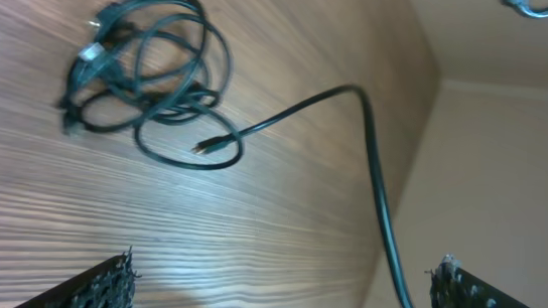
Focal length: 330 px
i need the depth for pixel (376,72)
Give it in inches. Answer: 25.0 in
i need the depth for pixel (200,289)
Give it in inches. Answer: 17.1 in
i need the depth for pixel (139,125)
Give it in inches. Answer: 12.7 in
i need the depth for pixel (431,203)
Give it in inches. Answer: 34.1 in
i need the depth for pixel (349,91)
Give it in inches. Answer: 22.9 in
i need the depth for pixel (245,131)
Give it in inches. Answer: 16.7 in
